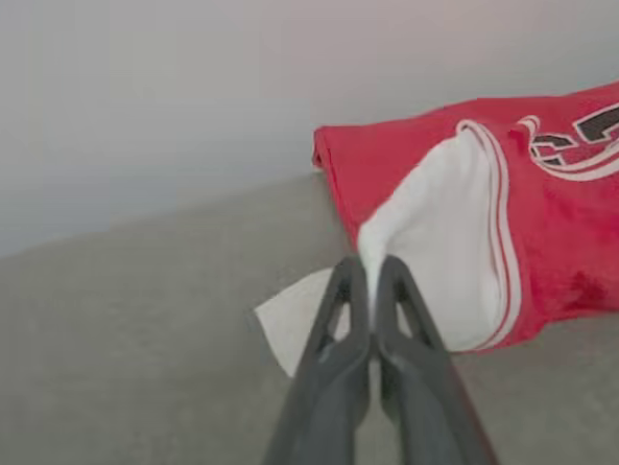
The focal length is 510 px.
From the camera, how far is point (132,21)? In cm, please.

37.7cm

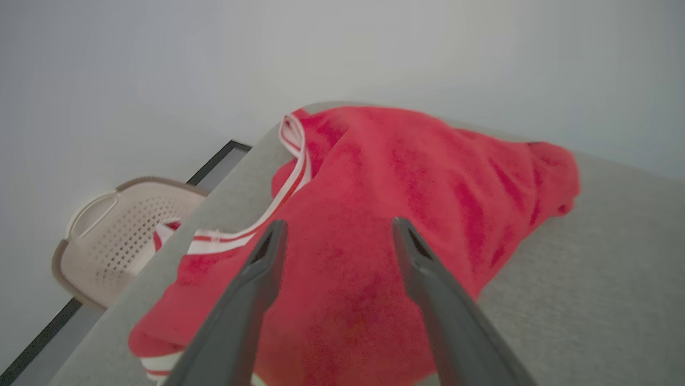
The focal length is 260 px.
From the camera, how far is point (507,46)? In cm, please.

33.5cm

